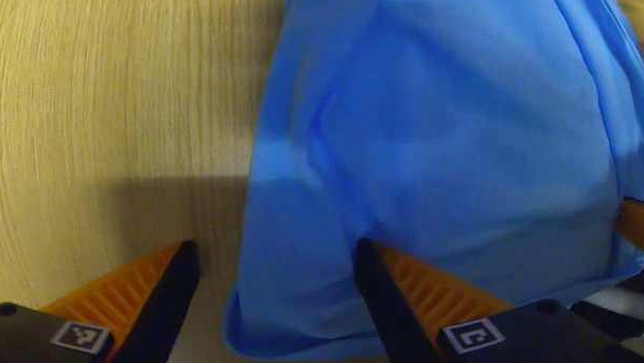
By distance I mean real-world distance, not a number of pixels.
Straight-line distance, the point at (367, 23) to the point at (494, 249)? 142 millimetres
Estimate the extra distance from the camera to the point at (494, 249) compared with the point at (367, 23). 30 millimetres
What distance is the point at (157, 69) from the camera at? 124 millimetres
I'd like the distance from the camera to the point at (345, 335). 153 millimetres
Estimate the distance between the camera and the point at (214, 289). 147 millimetres
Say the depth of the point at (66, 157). 123 millimetres
